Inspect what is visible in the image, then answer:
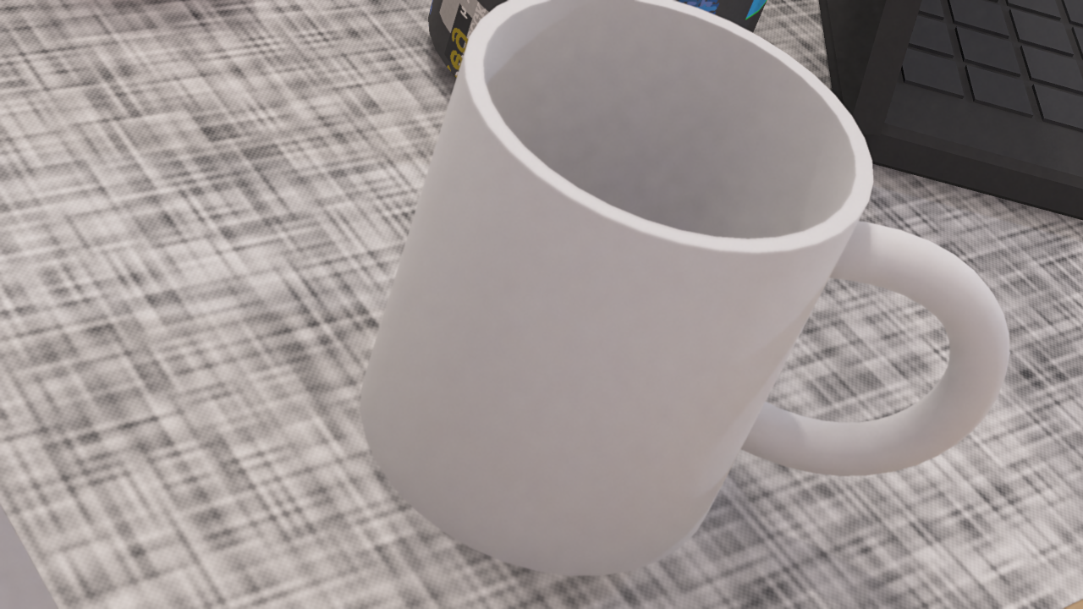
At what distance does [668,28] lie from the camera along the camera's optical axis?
316 mm

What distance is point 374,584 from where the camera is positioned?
29.9 centimetres

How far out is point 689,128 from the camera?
32.8cm

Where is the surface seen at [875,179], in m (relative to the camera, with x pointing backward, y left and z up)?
(-0.436, -0.081, 0.030)

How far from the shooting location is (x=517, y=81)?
0.314m

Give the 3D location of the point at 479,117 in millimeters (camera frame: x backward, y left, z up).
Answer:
(-274, 9, 28)

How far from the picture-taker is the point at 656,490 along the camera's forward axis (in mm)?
302

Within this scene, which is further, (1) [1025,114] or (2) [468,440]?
(1) [1025,114]

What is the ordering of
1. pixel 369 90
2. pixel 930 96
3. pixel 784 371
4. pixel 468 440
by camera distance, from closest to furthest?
pixel 468 440 → pixel 784 371 → pixel 369 90 → pixel 930 96

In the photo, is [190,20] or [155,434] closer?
[155,434]

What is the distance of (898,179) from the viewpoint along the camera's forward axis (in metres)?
0.439

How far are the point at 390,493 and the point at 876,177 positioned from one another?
0.577 feet

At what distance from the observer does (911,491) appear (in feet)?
1.164

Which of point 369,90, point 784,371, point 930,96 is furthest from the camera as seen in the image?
point 930,96

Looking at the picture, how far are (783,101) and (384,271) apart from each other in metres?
0.091

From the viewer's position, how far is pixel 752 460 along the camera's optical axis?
348 mm

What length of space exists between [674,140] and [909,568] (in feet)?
0.302

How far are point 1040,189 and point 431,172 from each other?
0.203 m

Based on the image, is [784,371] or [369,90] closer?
[784,371]

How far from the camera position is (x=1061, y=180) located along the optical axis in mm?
441

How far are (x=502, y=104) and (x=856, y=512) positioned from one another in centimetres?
10.6

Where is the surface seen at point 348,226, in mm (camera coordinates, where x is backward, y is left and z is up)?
(-366, 39, 16)

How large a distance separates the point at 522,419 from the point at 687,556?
5.2 cm
